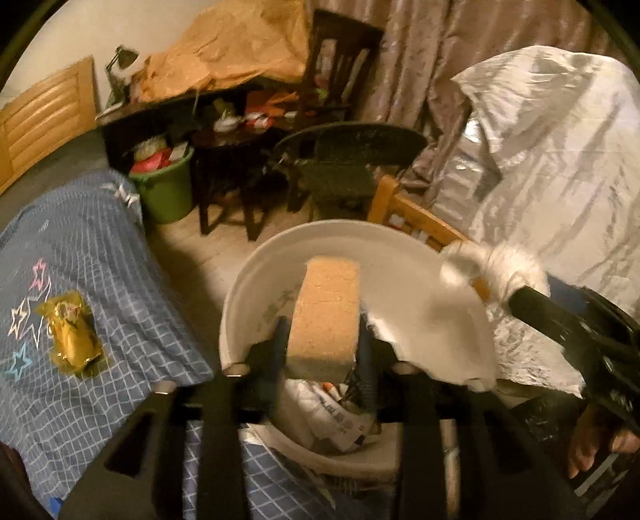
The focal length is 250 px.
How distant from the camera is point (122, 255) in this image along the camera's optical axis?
0.811 ft

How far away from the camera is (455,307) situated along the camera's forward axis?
0.773 feet

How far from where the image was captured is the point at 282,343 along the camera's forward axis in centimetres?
8.9

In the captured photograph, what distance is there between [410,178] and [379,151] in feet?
1.437

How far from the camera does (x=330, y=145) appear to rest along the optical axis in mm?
592

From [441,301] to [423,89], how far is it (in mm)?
948

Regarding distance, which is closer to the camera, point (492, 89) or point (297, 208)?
point (492, 89)

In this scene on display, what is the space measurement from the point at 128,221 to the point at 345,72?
1.002 m

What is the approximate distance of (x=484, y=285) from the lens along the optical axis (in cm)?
30.6

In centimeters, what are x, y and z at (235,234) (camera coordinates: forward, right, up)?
(106.3, -39.5, 13.6)

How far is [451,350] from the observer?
233mm

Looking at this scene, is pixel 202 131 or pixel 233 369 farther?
pixel 202 131

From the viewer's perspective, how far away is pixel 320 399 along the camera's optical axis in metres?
0.259

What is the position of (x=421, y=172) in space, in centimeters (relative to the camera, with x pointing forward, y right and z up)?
(93.7, 42.5, 39.5)

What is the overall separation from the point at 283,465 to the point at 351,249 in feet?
0.773

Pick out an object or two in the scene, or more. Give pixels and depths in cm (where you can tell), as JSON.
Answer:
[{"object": "wad", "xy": [500, 268]}, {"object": "blue checked bedspread", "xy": [80, 260]}, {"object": "white trash bucket", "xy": [256, 280], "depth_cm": 23.0}, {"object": "yellow wrapper", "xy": [72, 340]}, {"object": "tan sponge block", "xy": [326, 316], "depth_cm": 9.3}]

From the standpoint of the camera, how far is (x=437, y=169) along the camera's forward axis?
829mm

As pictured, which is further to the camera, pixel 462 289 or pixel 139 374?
pixel 462 289
